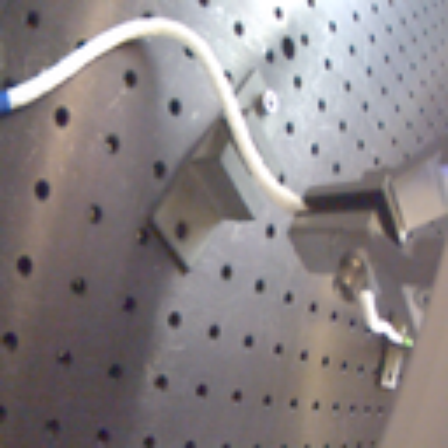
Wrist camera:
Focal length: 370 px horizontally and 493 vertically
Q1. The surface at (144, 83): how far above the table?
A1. Its height is 0.0 cm.

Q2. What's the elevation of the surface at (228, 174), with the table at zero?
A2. Its height is 2.6 cm.

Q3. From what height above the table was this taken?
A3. The camera is at 16.0 cm.

